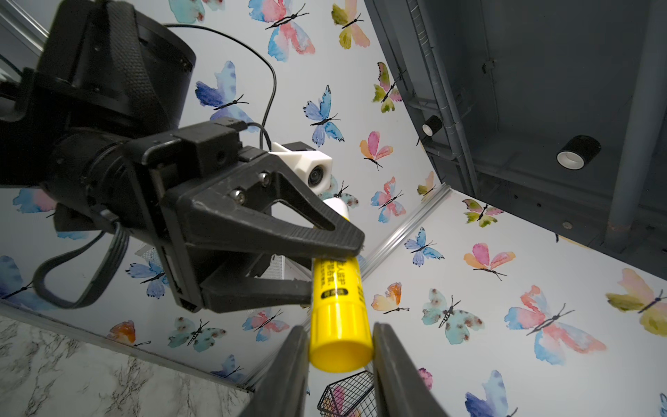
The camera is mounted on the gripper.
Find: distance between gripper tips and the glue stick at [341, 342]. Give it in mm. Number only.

20

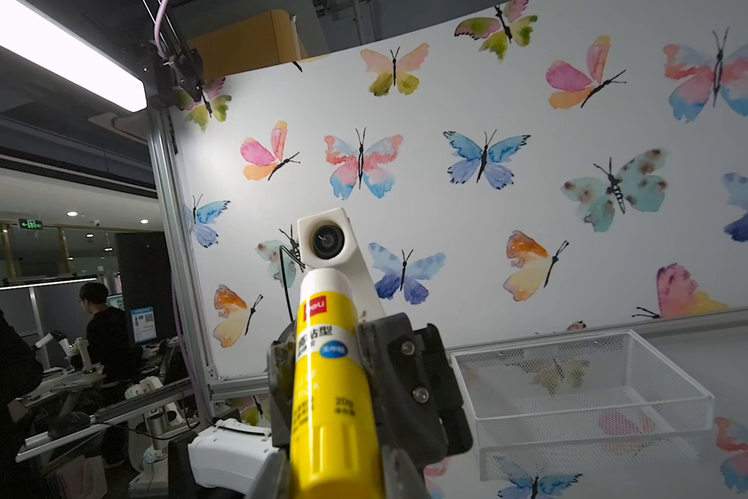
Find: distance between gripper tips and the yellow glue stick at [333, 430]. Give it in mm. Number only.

12

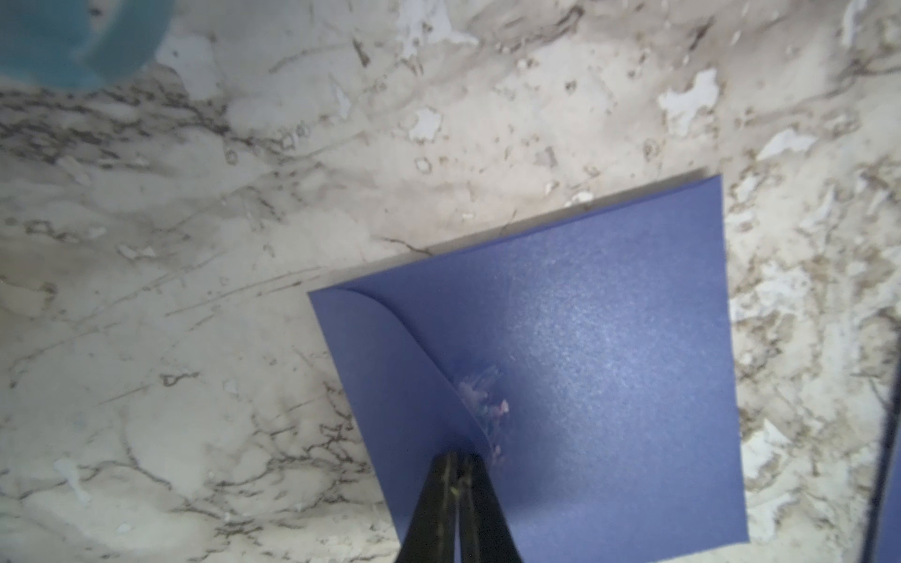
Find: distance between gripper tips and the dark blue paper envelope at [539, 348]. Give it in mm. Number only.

42

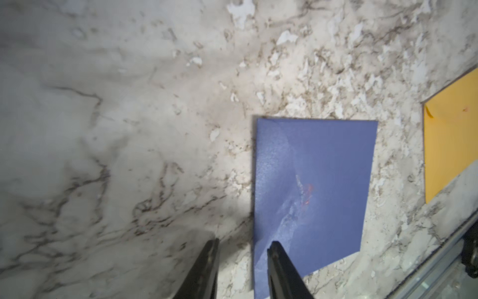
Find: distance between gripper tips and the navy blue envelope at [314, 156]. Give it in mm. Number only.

71

